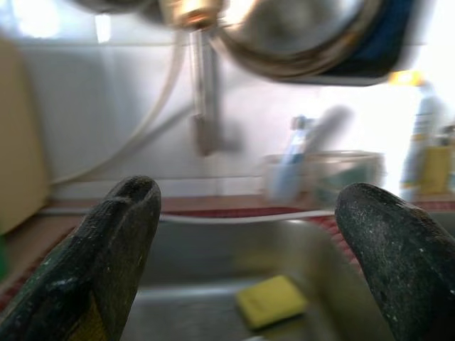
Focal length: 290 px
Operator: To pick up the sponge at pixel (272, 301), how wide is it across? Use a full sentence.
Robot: For the sponge at pixel (272, 301), the width is 6.9 cm.
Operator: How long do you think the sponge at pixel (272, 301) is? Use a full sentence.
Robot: The longest visible dimension of the sponge at pixel (272, 301) is 10.2 cm.
